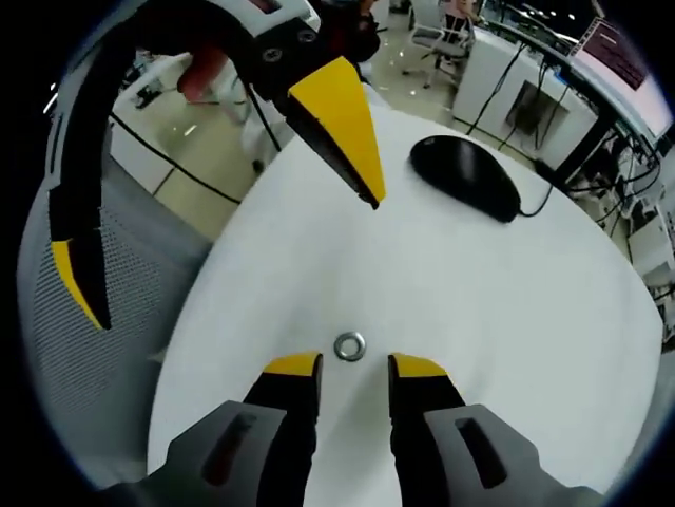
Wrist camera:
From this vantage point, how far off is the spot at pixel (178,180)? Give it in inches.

Around 48.7 inches.

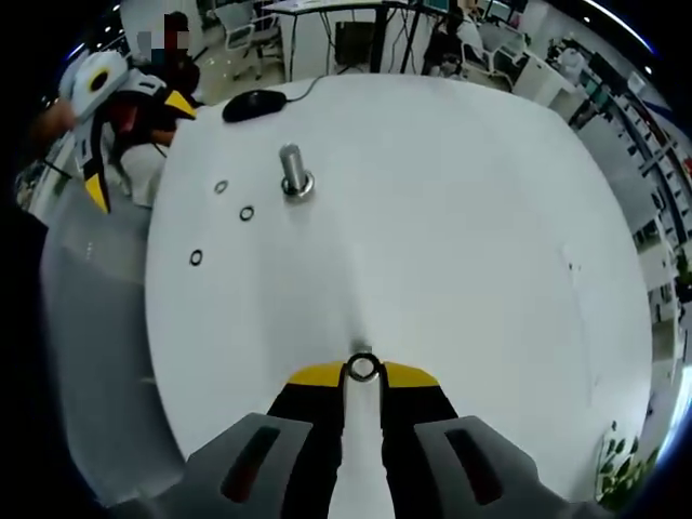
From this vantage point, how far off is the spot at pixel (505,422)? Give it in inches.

Around 6.8 inches.

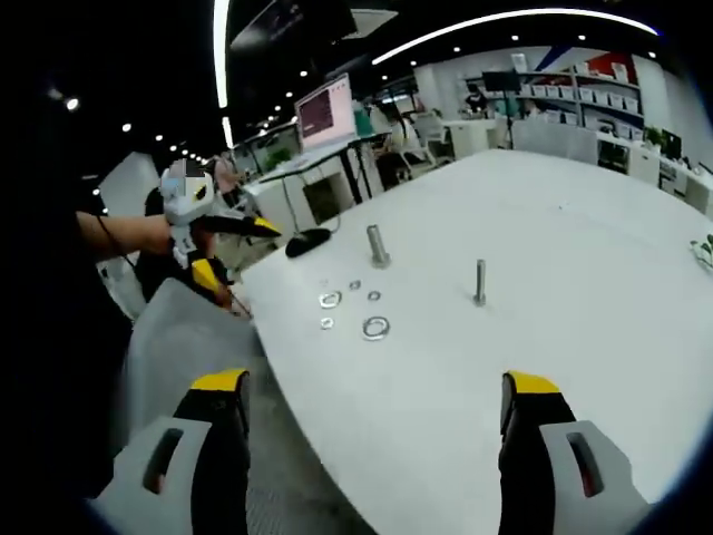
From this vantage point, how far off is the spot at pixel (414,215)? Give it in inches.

Around 20.2 inches.

